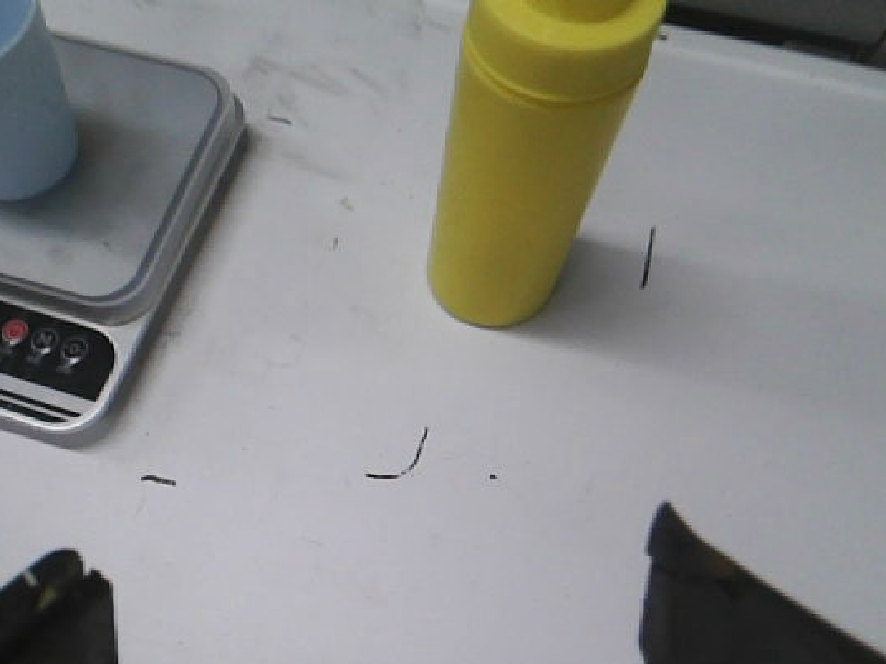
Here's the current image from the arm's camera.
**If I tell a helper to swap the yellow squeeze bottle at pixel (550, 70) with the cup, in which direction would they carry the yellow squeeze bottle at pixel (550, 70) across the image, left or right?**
Left

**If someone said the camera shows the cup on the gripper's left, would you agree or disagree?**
Agree

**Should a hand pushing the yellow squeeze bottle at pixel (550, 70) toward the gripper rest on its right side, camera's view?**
Yes

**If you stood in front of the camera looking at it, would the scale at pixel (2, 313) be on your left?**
No

